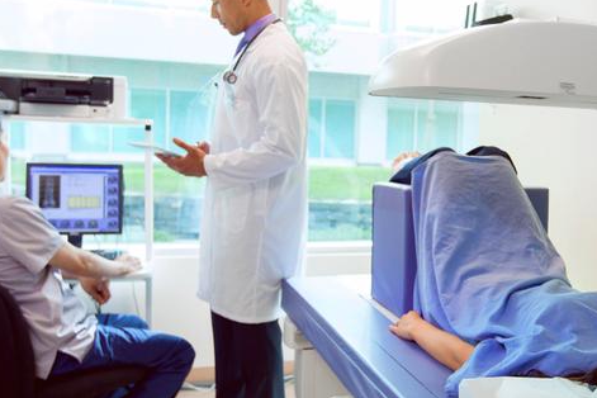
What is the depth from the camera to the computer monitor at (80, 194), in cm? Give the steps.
Edge pixels: (26, 195), (124, 195)
Actual size across the view ~ 40.0 cm
Apparent size = 124 - 26 = 98 px
Focal length ~ 720 px
Depth = focal length * actual size / apparent size = 720 * 40.0 / 98 = 293.9 cm
